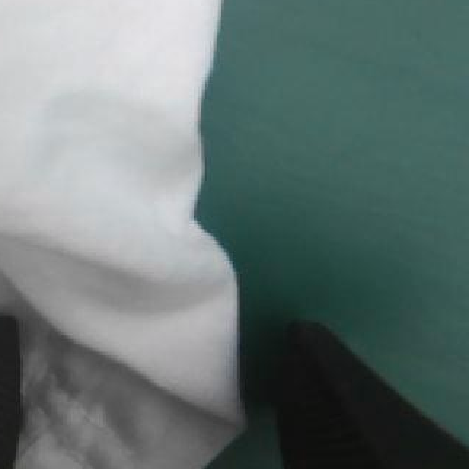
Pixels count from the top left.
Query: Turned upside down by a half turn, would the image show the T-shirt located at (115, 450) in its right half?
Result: yes
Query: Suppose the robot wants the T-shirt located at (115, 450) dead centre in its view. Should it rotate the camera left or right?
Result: left
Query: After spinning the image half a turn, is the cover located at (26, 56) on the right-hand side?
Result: yes
